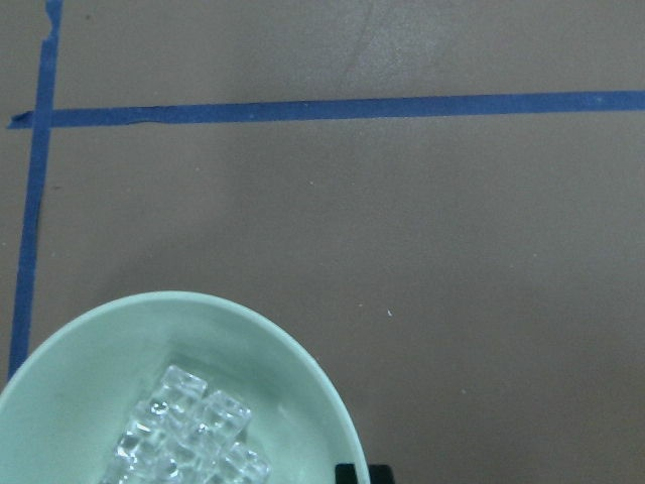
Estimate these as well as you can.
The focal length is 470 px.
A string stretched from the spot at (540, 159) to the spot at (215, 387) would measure 18.4 cm.
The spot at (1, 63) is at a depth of 25.4 cm.
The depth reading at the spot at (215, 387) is 20.3 cm.
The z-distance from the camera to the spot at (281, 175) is 23.3 cm.
